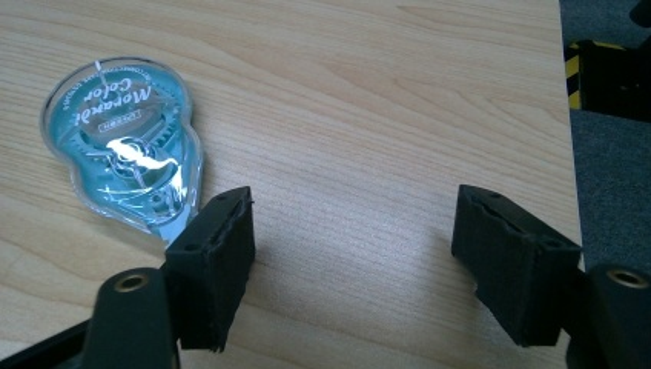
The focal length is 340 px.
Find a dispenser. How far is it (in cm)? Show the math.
Location: (126, 145)
Endpoints: (75, 188), (191, 113)
Span in the image = sqrt((191 - 75)^2 + (188 - 113)^2) = 138 px
True span ≈ 4.7 cm
Distance from the camera = focal length * true span / span in the image = 340 * 4.7 / 138 = 11.6 cm
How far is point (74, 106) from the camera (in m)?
0.12
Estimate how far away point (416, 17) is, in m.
0.17
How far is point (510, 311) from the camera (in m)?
0.07
